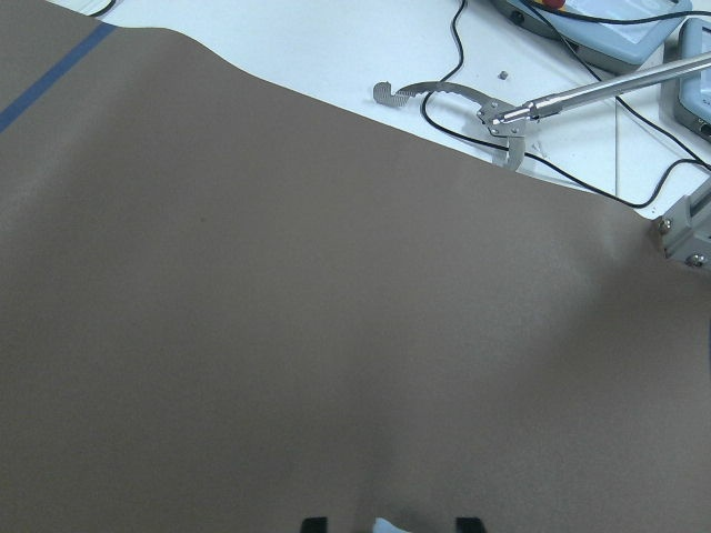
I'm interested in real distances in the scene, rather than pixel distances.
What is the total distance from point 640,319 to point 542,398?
83mm

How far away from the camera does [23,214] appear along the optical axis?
24.6 centimetres

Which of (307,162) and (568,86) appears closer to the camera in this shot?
(307,162)

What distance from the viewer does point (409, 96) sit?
1.684ft

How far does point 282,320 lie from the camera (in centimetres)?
24.1

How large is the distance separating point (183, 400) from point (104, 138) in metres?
0.157

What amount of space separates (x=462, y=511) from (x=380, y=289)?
0.349 feet

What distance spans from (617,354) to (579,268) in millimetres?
53

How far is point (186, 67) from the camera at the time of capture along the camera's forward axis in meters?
0.324

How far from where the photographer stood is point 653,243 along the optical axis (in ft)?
1.034

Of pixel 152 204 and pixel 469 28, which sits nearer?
pixel 152 204

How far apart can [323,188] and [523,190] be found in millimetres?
126

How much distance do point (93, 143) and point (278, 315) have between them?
0.465 ft

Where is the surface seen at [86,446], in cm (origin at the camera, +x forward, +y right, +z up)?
(19.6, -10.3, -6.8)

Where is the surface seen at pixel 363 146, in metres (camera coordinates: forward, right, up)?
(0.315, 0.005, 0.075)

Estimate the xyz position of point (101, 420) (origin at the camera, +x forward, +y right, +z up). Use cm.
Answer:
(20.3, -10.0, -5.9)

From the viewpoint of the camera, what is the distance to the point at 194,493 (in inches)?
7.66

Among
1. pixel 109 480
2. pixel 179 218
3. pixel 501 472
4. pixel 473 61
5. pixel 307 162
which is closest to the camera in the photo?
pixel 109 480

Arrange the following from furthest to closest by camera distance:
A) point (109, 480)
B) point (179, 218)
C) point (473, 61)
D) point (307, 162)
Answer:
point (473, 61) > point (307, 162) > point (179, 218) > point (109, 480)

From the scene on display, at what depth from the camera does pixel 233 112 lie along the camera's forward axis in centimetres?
31.0

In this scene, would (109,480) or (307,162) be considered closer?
(109,480)

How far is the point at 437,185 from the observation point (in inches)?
12.12

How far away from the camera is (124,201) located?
0.855 feet
